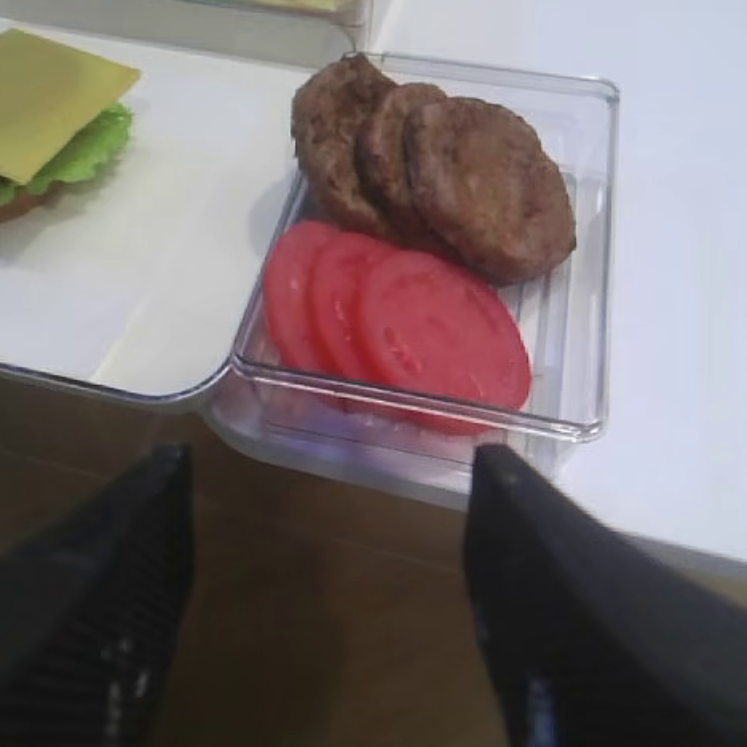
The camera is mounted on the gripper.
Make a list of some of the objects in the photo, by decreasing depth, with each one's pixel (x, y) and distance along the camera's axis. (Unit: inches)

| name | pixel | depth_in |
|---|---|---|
| brown burger patty | [482, 177] | 13.4 |
| brown burger patty | [329, 110] | 13.3 |
| brown burger patty | [380, 155] | 13.0 |
| red tomato slice | [340, 267] | 12.2 |
| red tomato slice | [426, 324] | 12.1 |
| clear plastic container | [273, 412] | 12.0 |
| red tomato slice | [286, 278] | 11.7 |

